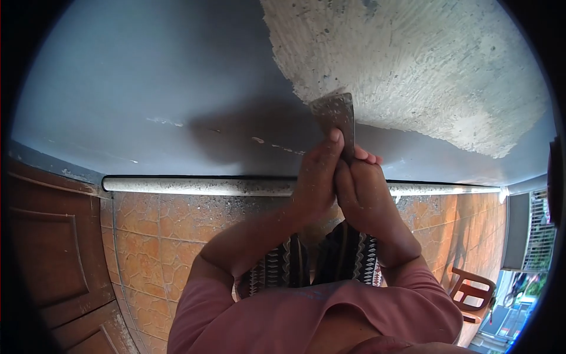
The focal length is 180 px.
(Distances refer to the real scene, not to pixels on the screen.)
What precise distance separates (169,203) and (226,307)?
58.2cm

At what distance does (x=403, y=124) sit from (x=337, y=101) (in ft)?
0.480

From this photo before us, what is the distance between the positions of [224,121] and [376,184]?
0.218m

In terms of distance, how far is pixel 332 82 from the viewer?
0.541 ft

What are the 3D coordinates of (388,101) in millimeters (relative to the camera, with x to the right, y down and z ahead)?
(130, -102, 184)

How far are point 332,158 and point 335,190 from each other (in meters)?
0.039

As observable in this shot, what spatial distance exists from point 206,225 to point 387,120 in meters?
0.654

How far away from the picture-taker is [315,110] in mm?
207

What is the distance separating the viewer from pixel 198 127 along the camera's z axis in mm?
252

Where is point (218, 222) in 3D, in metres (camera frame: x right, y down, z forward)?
(-0.249, 0.151, 0.637)

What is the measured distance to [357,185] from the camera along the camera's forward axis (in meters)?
0.193

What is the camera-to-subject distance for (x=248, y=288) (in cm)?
31.6

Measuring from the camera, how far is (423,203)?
30.25 inches

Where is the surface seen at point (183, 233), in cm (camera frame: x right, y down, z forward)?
(-39.3, 19.7, 60.4)

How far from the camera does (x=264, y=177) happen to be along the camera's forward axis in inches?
25.06

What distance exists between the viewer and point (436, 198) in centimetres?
78.7

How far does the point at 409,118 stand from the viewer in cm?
21.3
